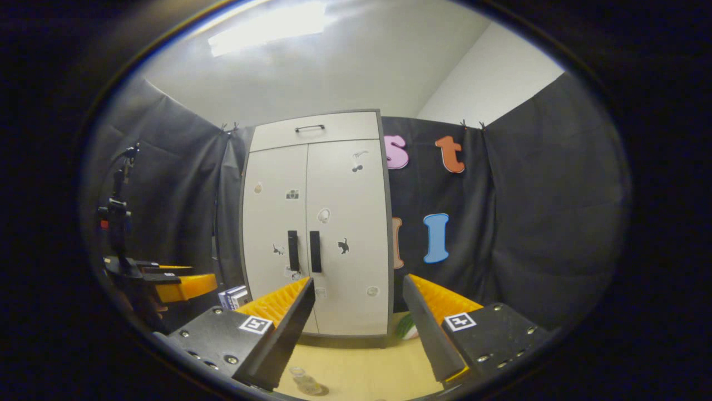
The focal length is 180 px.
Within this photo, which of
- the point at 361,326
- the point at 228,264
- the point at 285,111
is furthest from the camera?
the point at 285,111

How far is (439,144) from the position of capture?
0.961 metres

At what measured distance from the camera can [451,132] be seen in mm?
991

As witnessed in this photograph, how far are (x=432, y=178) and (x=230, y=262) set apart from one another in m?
1.325

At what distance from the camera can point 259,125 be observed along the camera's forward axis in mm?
602

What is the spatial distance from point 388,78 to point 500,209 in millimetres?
1934

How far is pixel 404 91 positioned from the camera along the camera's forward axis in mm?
1792

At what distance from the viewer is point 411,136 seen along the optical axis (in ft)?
3.182

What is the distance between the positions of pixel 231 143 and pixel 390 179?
1.091 m

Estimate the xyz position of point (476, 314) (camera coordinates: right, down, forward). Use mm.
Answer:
(65, 67, 62)

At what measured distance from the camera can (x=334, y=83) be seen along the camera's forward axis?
64.91 inches

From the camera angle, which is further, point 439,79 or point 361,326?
point 439,79

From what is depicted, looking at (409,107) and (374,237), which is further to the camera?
(409,107)

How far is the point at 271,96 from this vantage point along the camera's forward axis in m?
1.654

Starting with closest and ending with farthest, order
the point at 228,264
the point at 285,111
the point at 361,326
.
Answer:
the point at 361,326 < the point at 228,264 < the point at 285,111

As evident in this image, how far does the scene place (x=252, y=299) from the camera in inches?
19.09

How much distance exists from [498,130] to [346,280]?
4.443 ft

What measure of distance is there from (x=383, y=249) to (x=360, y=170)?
290 mm

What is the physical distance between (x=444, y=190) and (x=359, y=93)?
1.838 meters

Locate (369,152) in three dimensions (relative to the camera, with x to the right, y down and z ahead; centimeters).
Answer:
(4.3, -19.7, 57.2)

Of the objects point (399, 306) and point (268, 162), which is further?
point (399, 306)

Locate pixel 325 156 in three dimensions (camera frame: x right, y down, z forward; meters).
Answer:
(-0.107, -0.185, 0.572)

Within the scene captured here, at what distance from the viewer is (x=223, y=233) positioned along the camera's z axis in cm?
85.3
